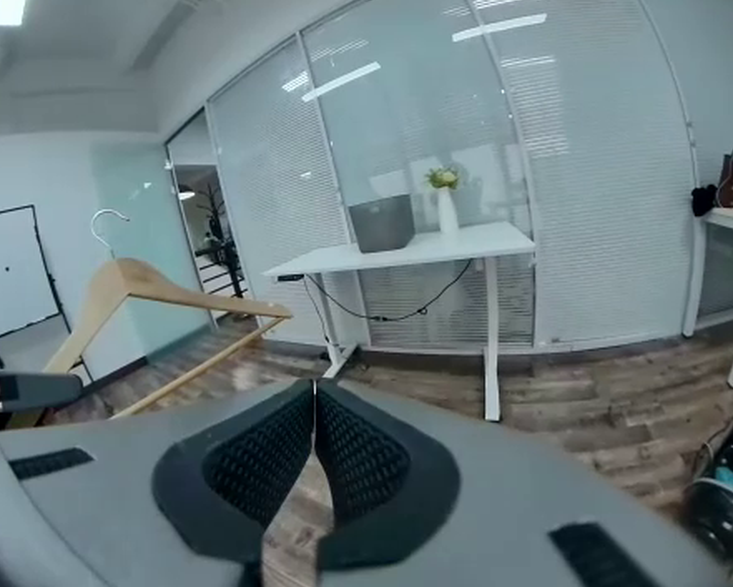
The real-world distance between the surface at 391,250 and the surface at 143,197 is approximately 2.6 meters.
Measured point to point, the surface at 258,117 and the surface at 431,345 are 2.1 meters apart.
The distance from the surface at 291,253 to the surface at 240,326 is 1.4 meters.
